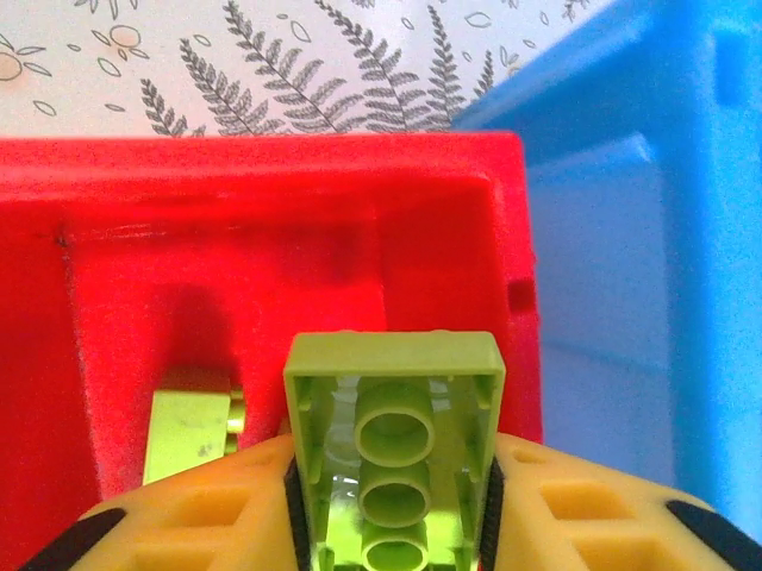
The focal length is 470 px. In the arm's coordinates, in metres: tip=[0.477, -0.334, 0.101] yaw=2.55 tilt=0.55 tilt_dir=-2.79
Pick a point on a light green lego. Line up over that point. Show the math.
Light green lego: pixel (393, 381)
Spot straight below the gripper: (393, 455)
Offset right in the picture ≈ -0.007 m
Offset up in the picture ≈ 0.019 m
Picture right, in the arm's axes = (cos(yaw), sin(yaw)) = (cos(2.55), sin(2.55)) = (-0.830, 0.558)
Picture up, in the arm's axes = (-sin(yaw), cos(yaw)) = (-0.558, -0.830)
Move = offset right × picture right + offset up × picture up = -0.007 × (-0.830, 0.558) + 0.019 × (-0.558, -0.830) = (-0.005, -0.020) m
Goal = tip + move = (0.477, -0.334) + (-0.005, -0.020) = (0.472, -0.354) m
Distance to move = √((-0.005)² + (-0.020)²) = 0.021 m
Lined up before moving (within 0.02 m)? 0.021 ≥ 0.02, so no
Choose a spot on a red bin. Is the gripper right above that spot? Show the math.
Red bin: pixel (298, 238)
Spot straight below the gripper: (393, 455)
Offset right in the picture ≈ -0.007 m
Offset up in the picture ≈ 0.050 m
Picture right, in the arm's axes = (cos(yaw), sin(yaw)) = (cos(2.55), sin(2.55)) = (-0.830, 0.558)
Picture up, in the arm's axes = (-sin(yaw), cos(yaw)) = (-0.558, -0.830)
Move = offset right × picture right + offset up × picture up = -0.007 × (-0.830, 0.558) + 0.050 × (-0.558, -0.830) = (-0.022, -0.045) m
Goal = tip + move = (0.477, -0.334) + (-0.022, -0.045) = (0.455, -0.379) m
Distance to move = √((-0.022)² + (-0.045)²) = 0.050 m
Lined up (within 0.02 m)? 0.050 ≥ 0.02, so no
